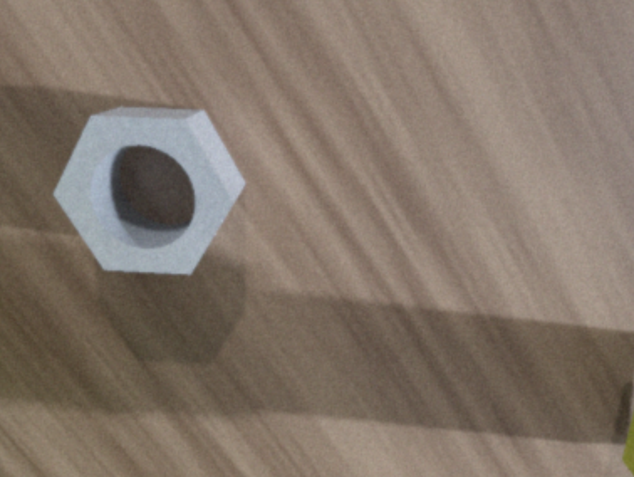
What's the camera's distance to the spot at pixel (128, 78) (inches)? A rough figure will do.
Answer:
Approximately 3 in.
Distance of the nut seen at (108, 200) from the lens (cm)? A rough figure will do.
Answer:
The depth is 7 cm.
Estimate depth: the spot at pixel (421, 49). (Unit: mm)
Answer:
Looks like 71 mm.
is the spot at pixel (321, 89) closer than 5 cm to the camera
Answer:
no
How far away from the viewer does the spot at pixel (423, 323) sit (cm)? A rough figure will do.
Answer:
Looks like 8 cm.
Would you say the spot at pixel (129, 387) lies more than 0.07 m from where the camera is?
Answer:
yes
